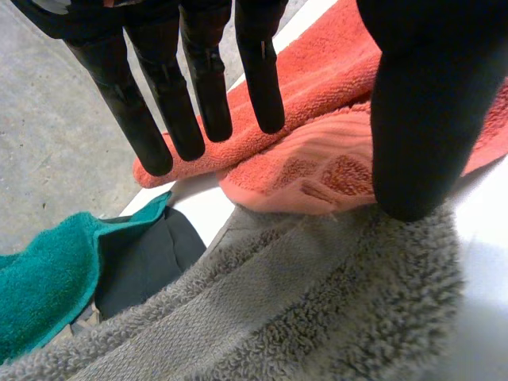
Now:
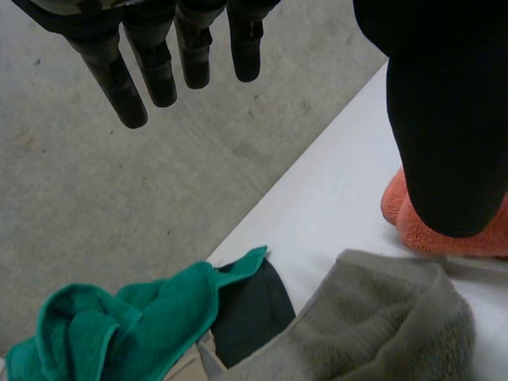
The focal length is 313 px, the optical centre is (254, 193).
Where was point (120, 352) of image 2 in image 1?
out of view
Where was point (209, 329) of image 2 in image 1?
[91, 301]
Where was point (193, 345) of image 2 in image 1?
[65, 327]
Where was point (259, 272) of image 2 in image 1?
[161, 219]
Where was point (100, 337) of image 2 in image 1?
out of view
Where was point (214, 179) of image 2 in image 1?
[105, 135]
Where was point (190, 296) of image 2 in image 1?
[58, 257]
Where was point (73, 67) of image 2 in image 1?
out of view
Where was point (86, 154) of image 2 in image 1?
out of view
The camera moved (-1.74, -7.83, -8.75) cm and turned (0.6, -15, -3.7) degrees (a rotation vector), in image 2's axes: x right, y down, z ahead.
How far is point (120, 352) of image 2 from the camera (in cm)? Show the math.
Same point in image 1: out of view, so can't triangulate
Depth by eye ~ 32.8 cm
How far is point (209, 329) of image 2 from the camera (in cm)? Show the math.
Same point in image 1: (91, 301)
Lens distortion: small
Without the rotation = (91, 301) rotated by (-0.6, 15, 3.7) degrees = (178, 287)
Parallax in y = 287 - 329 = -42 px
Pixels from centre = 287 - 193 = 94 px
Depth = (focal length * move down - pixels from centre * move ahead) / parallax = (313 * (-7.83) - 94 * (-8.75)) / (-42) = (-2450.79 - (-822.5)) / (-42) = -1628.29 / (-42) = 38.8 cm
